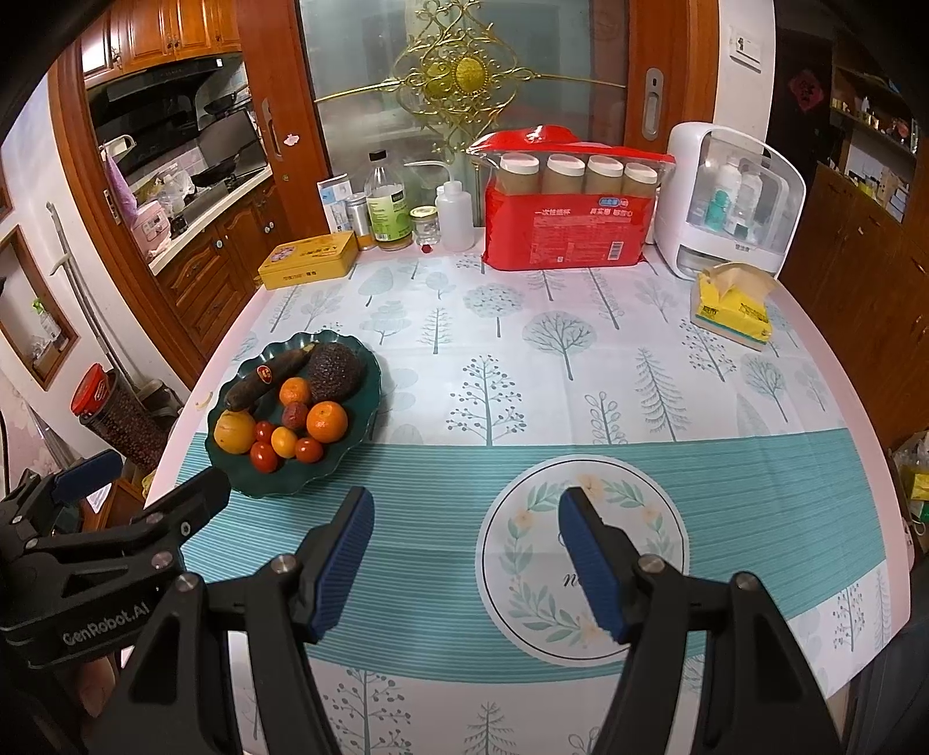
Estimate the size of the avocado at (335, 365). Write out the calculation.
Actual span ≈ 6.5 cm
Endpoints: (335, 342), (335, 401)
Span in pixels = 401 − 342 = 59 px
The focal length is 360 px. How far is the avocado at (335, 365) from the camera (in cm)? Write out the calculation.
Distance = focal length × actual span / span in pixels = 360 × 6.5 / 59 = 39.7 cm
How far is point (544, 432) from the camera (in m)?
0.36
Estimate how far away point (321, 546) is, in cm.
8.3
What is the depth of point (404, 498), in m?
0.33
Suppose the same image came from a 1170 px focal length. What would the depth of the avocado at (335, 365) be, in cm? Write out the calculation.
Distance = focal length × actual span / span in pixels = 1170 × 6.5 / 59 = 128.9 cm
